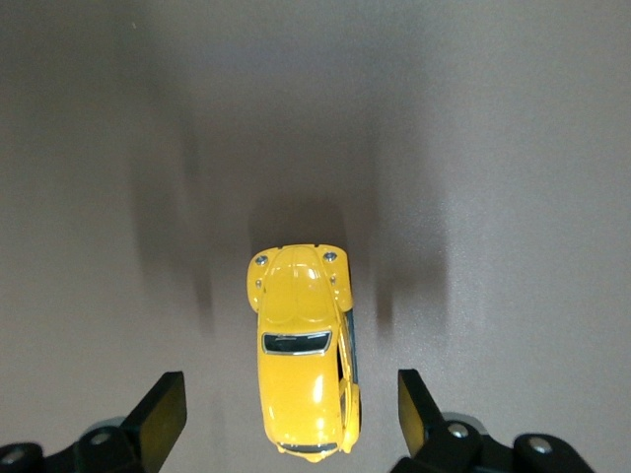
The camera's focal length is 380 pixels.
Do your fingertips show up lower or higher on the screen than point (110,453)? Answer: higher
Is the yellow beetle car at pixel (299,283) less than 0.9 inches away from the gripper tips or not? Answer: no
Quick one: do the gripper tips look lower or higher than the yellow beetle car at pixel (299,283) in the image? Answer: lower
